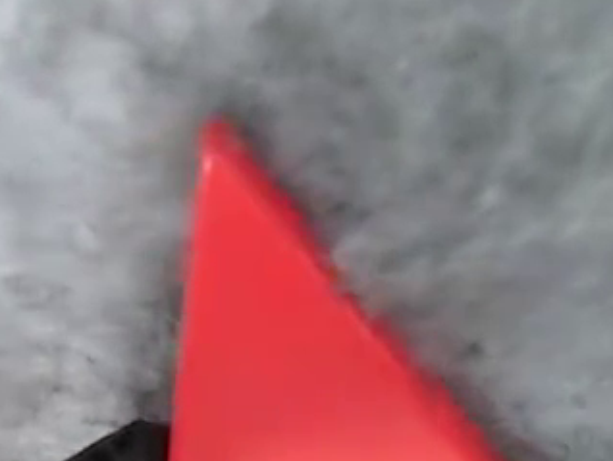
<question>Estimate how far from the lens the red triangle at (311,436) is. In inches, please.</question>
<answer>4.1</answer>
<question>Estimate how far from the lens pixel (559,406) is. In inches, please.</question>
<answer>4.2</answer>
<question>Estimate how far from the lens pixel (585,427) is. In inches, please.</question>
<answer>4.3</answer>
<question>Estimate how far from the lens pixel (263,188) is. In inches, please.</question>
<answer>3.6</answer>
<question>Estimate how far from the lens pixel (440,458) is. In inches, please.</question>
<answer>4.1</answer>
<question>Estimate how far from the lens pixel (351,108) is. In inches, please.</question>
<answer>3.5</answer>
